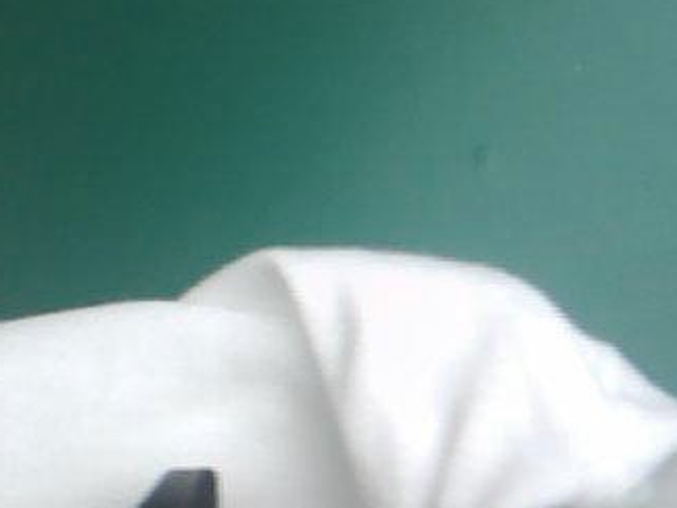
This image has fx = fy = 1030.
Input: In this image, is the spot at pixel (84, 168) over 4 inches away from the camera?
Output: Yes.
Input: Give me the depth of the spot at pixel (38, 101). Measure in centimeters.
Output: The camera is 24.2 centimeters from the spot at pixel (38, 101).
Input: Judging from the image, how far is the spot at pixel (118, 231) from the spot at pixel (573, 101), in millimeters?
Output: Looks like 104 millimeters.
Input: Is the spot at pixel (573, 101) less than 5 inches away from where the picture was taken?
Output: No.
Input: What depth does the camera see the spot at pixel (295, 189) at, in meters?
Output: About 0.227 meters from the camera.
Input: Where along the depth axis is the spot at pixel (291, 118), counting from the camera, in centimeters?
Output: 23.3 centimeters from the camera.
